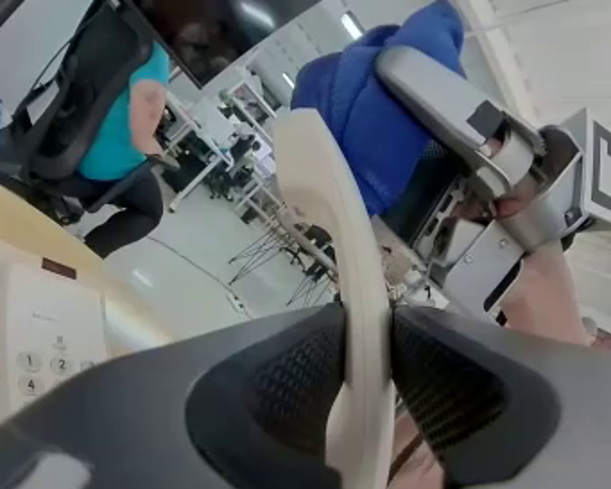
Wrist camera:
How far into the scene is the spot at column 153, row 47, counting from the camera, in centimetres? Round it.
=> The depth of the spot at column 153, row 47 is 65 cm.
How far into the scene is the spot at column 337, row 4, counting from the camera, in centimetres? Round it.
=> The depth of the spot at column 337, row 4 is 233 cm.
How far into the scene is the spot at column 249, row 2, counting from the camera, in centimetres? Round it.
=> The depth of the spot at column 249, row 2 is 58 cm.
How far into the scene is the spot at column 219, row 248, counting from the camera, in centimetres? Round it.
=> The depth of the spot at column 219, row 248 is 290 cm.
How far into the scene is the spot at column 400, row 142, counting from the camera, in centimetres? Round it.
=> The depth of the spot at column 400, row 142 is 14 cm.
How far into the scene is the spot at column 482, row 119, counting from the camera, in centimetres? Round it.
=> The depth of the spot at column 482, row 119 is 11 cm.
